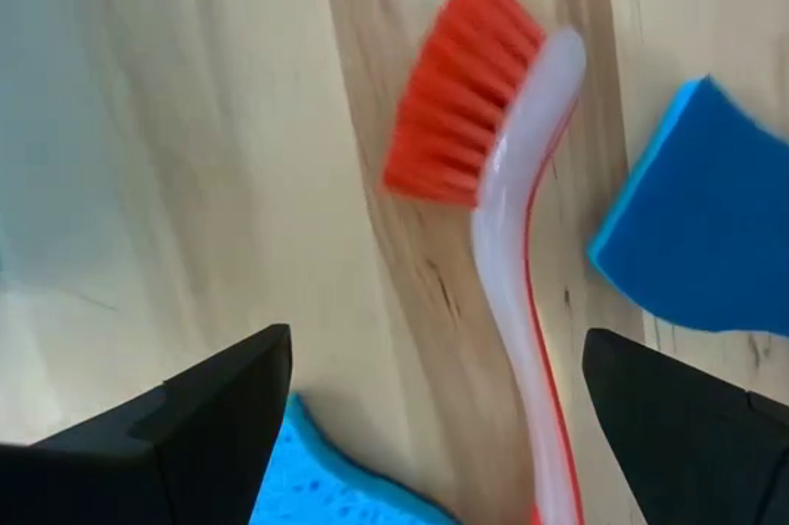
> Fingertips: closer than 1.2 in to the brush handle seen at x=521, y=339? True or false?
false
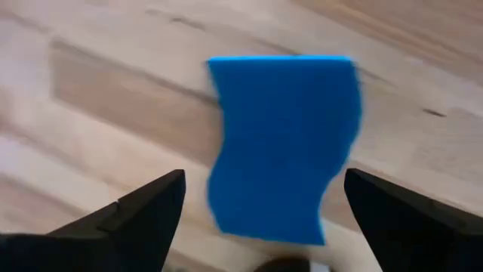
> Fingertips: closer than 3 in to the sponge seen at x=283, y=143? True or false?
true
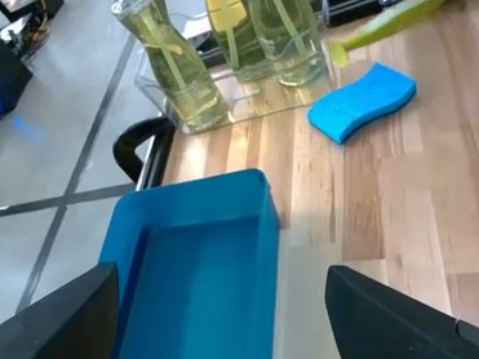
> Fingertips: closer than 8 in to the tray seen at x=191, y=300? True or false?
false
